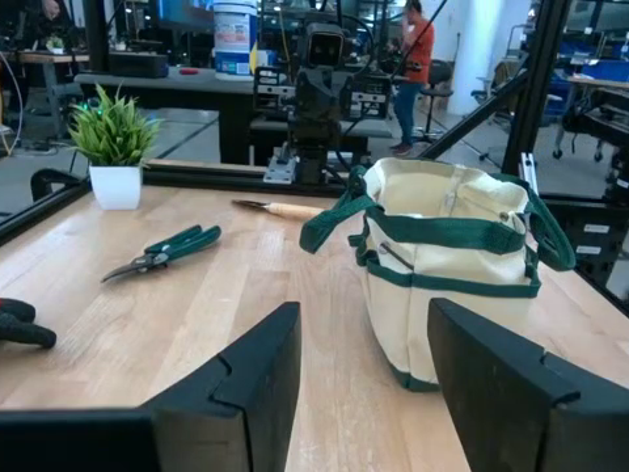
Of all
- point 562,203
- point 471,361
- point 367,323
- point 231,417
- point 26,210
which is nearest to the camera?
point 231,417

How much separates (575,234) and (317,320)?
2.040 feet

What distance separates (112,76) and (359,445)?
3.658ft

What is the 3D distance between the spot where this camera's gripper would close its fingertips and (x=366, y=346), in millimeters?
291

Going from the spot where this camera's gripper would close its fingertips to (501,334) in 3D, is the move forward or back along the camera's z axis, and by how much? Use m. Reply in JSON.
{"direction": "back", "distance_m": 0.029}

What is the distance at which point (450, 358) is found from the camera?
0.090 metres

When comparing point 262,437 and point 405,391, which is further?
point 405,391

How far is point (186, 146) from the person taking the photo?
374.0 cm

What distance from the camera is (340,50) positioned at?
568 millimetres

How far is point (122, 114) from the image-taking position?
0.610 m

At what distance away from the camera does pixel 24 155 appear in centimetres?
426.3

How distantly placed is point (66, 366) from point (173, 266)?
17.7cm

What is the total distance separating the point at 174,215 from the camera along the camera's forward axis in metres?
0.644

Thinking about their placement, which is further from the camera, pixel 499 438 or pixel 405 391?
pixel 405 391

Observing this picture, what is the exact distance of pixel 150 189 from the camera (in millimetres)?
752

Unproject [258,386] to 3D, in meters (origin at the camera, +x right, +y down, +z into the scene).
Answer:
(-0.008, 0.023, 0.065)

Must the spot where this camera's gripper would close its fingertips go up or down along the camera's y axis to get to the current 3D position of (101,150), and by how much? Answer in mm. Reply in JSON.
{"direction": "up", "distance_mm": 142}

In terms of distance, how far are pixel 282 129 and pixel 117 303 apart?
0.739 metres

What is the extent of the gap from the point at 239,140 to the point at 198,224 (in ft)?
1.953

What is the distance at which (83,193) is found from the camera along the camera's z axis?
693 mm

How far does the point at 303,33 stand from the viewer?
590 millimetres

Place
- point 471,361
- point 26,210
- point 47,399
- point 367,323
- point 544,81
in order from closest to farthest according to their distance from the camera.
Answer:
point 471,361 < point 47,399 < point 367,323 < point 26,210 < point 544,81

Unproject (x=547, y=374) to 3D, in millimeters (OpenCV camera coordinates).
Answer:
(36, 21, 64)

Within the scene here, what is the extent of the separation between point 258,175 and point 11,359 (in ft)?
1.752

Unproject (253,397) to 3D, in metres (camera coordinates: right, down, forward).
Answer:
(-0.009, 0.024, 0.062)

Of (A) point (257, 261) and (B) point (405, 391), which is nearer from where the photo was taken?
(B) point (405, 391)

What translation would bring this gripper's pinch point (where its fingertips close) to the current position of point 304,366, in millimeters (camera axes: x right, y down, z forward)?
(-20, 90, 249)
